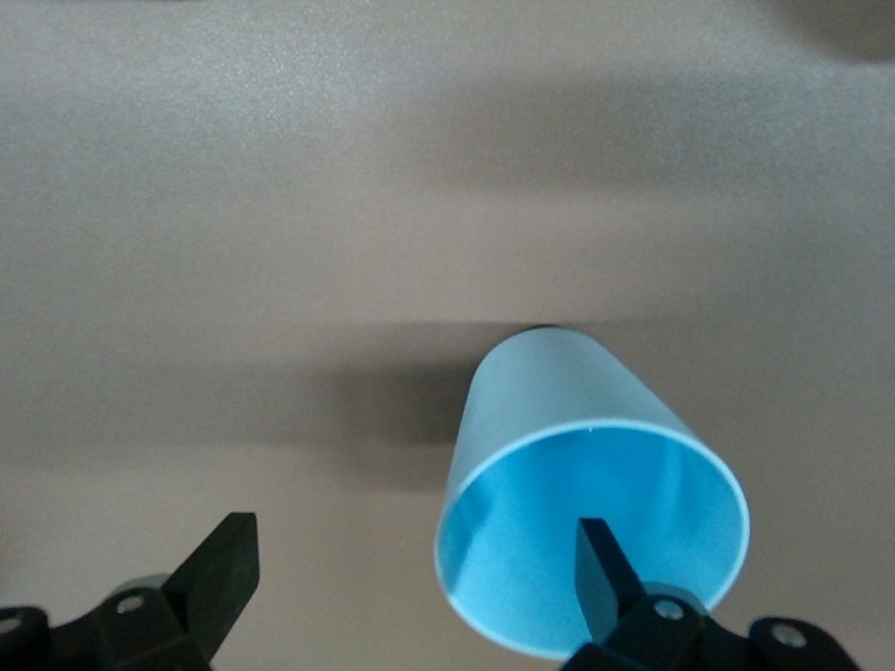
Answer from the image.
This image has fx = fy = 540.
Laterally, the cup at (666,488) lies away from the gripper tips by 78 millimetres to the right.
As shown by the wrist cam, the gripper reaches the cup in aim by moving up.
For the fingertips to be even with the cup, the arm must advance 7 millimetres.
